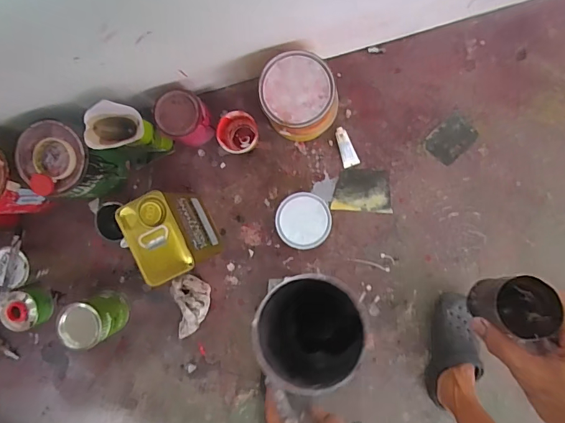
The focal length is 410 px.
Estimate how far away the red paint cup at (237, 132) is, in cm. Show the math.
Endpoints: (237, 110), (237, 154)
True size ~ 10.5 cm
Apparent size = 154 - 110 = 44 px
Distance = focal length * true size / apparent size = 410 * 10.5 / 44 = 97.8 cm
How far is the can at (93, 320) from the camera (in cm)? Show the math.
Endpoints: (58, 337), (127, 302)
True size ~ 18.7 cm
Apparent size = sqrt((127 - 58)**2 + (337 - 302)**2) = 77 px
Distance = focal length * true size / apparent size = 410 * 18.7 / 77 = 99.6 cm
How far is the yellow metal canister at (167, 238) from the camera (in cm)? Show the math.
Endpoints: (148, 191), (188, 272)
True size ~ 19.9 cm
Apparent size = sqrt((188 - 148)**2 + (272 - 191)**2) = 90 px
Distance = focal length * true size / apparent size = 410 * 19.9 / 90 = 90.7 cm
